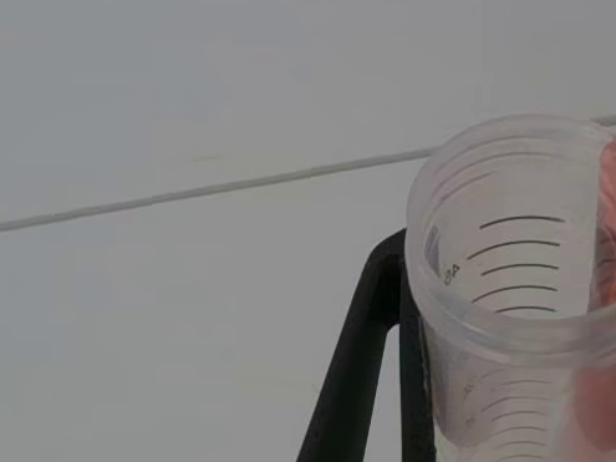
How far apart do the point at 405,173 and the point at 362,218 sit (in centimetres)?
3.1

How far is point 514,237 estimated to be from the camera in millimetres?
128

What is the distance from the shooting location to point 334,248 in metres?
0.38

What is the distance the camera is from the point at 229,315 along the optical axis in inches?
14.92

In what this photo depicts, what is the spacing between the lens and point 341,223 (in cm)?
38.5

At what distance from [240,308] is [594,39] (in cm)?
22.0

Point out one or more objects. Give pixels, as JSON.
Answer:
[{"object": "clear test tube", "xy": [533, 369]}]

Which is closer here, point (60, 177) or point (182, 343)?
point (182, 343)

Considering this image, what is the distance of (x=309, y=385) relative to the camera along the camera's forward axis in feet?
1.15

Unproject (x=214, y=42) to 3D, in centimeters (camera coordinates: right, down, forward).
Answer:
(-4.8, -10.1, 46.1)

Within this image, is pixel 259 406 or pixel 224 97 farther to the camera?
pixel 224 97

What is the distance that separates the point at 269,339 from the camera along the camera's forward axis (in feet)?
1.21

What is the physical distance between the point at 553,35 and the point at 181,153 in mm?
199

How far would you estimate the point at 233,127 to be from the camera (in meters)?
0.43

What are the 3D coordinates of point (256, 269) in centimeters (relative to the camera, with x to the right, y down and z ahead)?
(-2.2, 1.8, 38.7)

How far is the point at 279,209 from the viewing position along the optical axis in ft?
1.31

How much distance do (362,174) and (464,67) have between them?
78 millimetres

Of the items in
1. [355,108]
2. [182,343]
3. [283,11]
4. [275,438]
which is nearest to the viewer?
[275,438]
